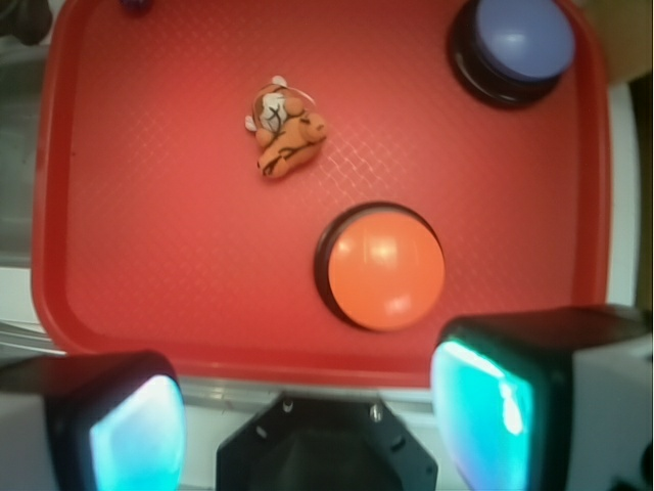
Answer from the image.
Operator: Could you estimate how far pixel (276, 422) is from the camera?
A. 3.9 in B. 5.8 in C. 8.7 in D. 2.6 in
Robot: C.
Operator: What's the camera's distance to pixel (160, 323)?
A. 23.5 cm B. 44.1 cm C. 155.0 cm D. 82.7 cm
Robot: A.
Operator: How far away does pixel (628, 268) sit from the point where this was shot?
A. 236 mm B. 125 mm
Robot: A.
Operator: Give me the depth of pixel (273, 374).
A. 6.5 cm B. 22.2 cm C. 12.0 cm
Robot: B.
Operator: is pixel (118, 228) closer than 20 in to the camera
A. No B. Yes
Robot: B.
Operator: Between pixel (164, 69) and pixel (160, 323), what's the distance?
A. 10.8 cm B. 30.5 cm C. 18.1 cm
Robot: C.
